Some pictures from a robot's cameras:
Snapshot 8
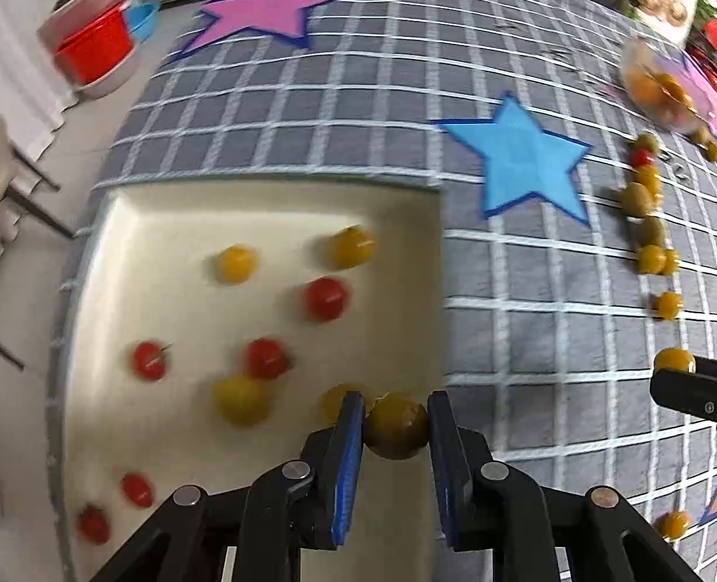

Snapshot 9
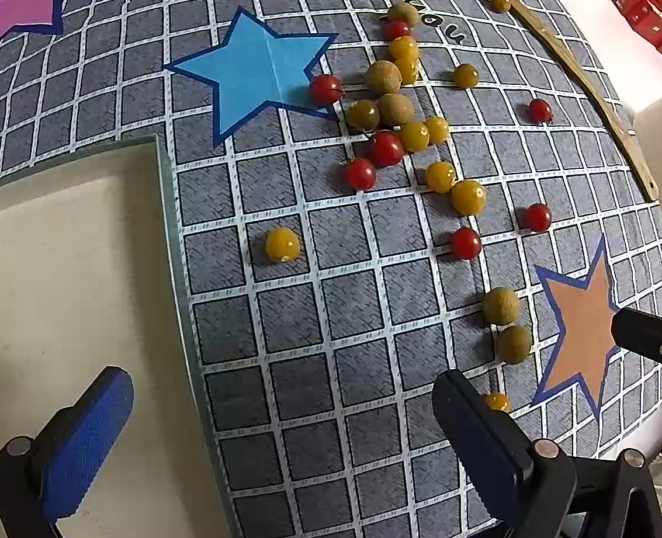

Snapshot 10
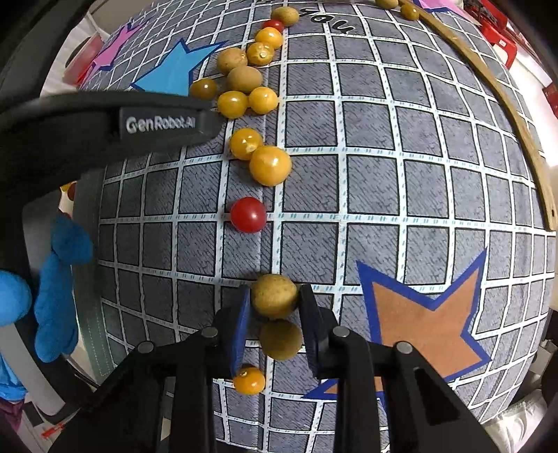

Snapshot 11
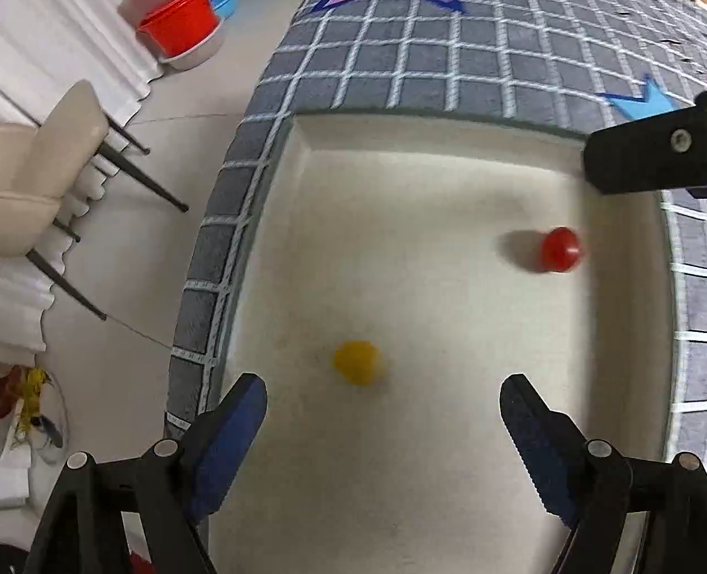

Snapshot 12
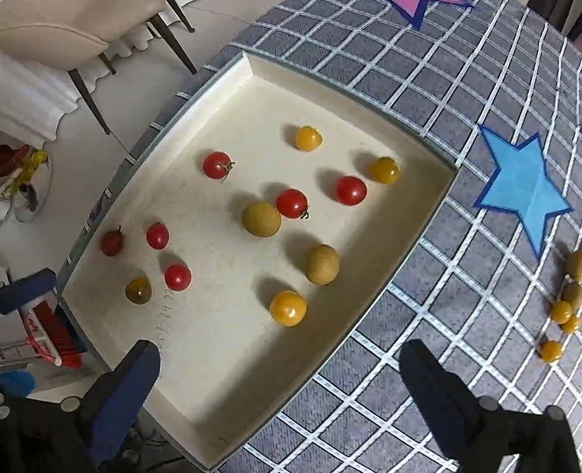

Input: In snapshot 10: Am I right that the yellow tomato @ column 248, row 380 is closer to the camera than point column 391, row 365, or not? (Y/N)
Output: N
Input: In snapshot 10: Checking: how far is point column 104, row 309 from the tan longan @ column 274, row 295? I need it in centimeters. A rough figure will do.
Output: 20
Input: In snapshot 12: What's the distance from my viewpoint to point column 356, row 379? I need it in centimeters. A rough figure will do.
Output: 18
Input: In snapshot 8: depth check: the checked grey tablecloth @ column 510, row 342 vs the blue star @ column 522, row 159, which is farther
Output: blue star
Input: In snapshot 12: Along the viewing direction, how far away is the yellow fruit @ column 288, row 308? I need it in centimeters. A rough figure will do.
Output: 18
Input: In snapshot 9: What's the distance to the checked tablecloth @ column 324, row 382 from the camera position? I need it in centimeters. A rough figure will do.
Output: 21
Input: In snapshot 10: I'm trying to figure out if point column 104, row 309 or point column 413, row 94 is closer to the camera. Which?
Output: point column 413, row 94
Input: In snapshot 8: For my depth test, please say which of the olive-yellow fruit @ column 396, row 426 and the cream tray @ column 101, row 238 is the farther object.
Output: cream tray
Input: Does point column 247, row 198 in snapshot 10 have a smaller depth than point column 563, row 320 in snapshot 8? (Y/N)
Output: Y
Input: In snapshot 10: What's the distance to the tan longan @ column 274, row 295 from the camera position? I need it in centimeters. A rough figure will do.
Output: 11
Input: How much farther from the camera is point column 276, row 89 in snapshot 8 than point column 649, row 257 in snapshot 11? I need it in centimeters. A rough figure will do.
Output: 12
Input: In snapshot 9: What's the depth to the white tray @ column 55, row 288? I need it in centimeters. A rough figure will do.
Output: 18
